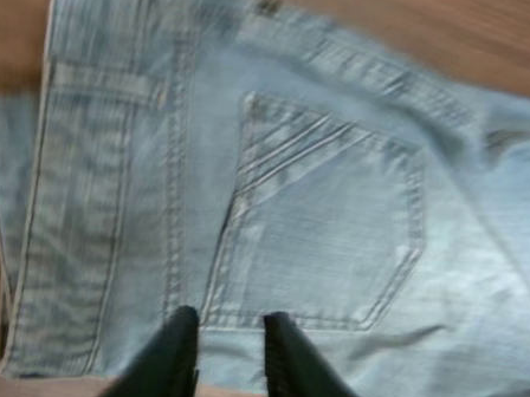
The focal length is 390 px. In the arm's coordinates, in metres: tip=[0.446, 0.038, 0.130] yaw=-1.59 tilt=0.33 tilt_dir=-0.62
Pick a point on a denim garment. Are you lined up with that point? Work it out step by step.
Denim garment: at (245, 171)
Spot straight below the gripper: (188, 203)
Offset right in the image ~ 0.035 m
Offset up in the image ~ 0.019 m
Image right, in the arm's axes = (cos(yaw), sin(yaw)) = (cos(-1.59), sin(-1.59)) = (-0.019, -1.000)
Image up, in the arm's axes = (-sin(yaw), cos(yaw)) = (1.000, -0.019)
Move = offset right * image right + offset up * image up = 0.035 * (-0.019, -1.000) + 0.019 * (1.000, -0.019) = (0.018, -0.035) m
Target = tip + move = (0.446, 0.038) + (0.018, -0.035) = (0.464, 0.003) m
Length of the move = sqrt(0.018**2 + (-0.035)**2) = 0.039 m
Lined up (within 0.02 m)? 0.039 >= 0.02, so no
